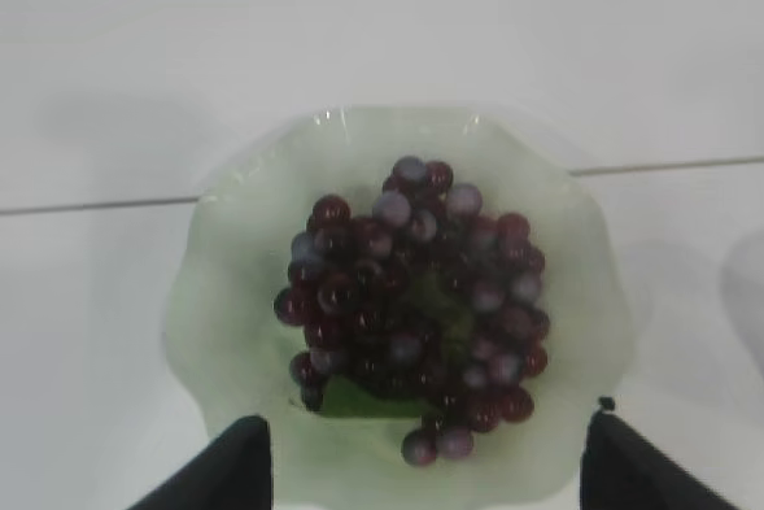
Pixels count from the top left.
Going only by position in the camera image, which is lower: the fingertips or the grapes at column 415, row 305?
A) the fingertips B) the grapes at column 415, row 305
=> A
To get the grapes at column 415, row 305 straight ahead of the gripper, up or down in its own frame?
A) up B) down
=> B
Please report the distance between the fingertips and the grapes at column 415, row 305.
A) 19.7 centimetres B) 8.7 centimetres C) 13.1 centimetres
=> A
